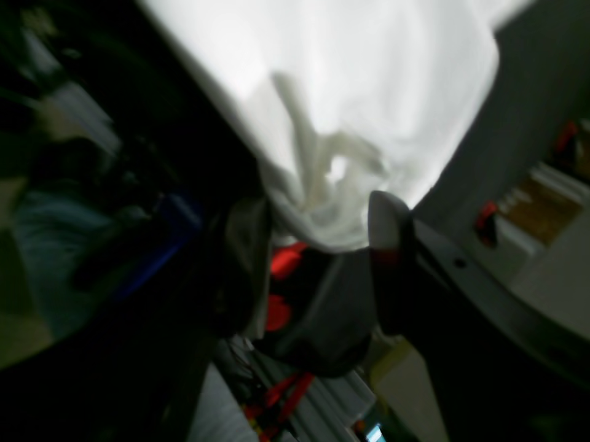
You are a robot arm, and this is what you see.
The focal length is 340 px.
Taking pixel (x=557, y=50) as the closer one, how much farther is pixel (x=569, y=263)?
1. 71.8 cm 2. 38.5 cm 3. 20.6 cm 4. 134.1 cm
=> 4
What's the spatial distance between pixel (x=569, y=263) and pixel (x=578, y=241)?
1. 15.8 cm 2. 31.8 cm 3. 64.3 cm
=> 1
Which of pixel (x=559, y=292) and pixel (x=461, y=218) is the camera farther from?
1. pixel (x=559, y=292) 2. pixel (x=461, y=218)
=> 1
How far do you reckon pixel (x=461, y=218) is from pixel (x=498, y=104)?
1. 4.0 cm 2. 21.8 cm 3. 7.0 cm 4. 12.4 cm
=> 2
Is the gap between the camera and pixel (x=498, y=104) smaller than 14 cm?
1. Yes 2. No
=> 2
